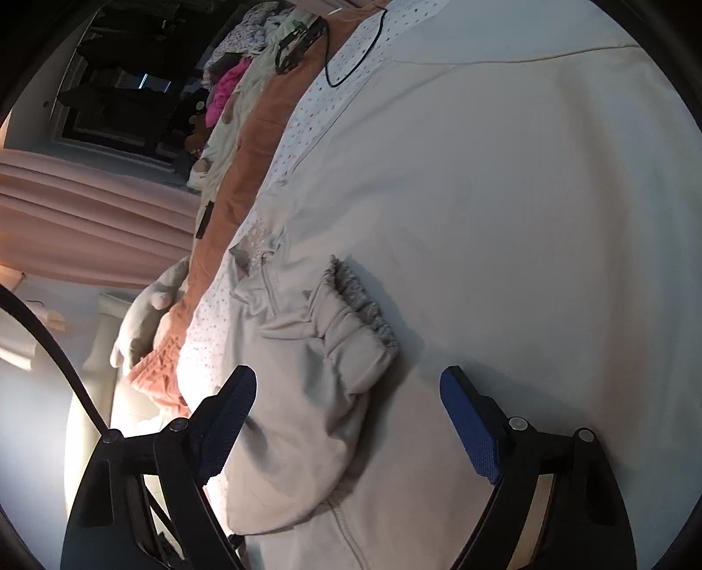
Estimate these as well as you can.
(1) which one is more distant the spot at pixel (152, 125) or the spot at pixel (379, 299)
Solution: The spot at pixel (152, 125).
(2) which one is more distant the spot at pixel (196, 188) or the spot at pixel (377, 400)
Solution: The spot at pixel (196, 188).
(3) which one is more distant the spot at pixel (134, 302) or the spot at pixel (123, 242)
Solution: The spot at pixel (123, 242).
(4) Camera-to-spot at pixel (145, 414) range?
Solution: 914 millimeters.
